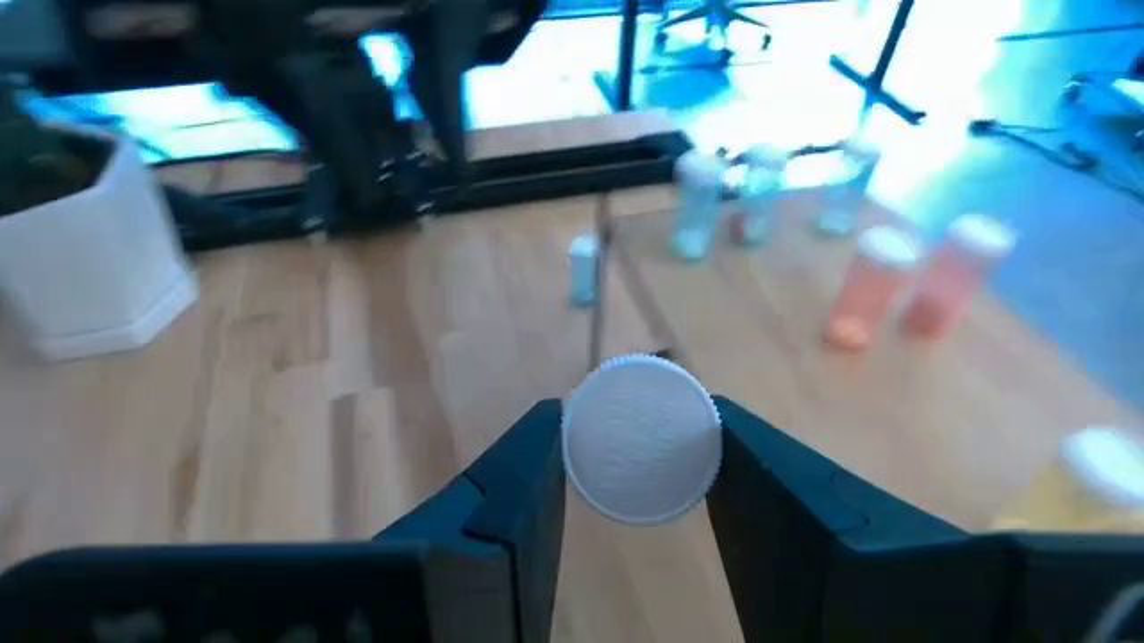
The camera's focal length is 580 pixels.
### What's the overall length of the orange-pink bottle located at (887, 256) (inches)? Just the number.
2.5

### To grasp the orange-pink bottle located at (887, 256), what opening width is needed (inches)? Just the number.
0.9

